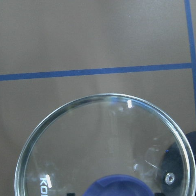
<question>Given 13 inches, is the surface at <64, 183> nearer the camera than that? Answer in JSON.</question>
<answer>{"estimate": true}</answer>
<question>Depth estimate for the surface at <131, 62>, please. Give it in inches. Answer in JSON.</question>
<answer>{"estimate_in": 13.4}</answer>
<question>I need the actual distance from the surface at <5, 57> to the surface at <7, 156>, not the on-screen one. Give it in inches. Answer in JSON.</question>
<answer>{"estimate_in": 6.7}</answer>
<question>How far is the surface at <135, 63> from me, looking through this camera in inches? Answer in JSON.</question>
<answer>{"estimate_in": 13.4}</answer>
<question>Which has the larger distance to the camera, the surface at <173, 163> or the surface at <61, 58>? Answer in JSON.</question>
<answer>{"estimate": "surface at <61, 58>"}</answer>
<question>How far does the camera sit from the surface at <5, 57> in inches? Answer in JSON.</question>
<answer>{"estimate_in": 12.9}</answer>
